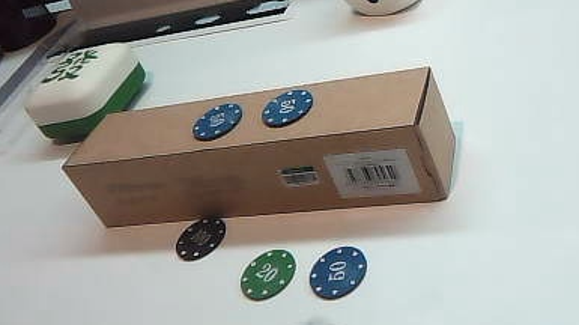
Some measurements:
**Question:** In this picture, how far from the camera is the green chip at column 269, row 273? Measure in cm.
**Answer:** 46.1 cm

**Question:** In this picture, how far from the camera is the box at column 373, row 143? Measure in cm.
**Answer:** 44.7 cm

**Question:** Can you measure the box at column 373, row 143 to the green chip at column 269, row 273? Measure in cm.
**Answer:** 11.4 cm

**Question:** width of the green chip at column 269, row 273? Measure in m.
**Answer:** 0.039 m

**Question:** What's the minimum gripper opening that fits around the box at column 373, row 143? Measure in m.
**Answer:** 0.090 m

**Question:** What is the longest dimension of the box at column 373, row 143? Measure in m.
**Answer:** 0.297 m

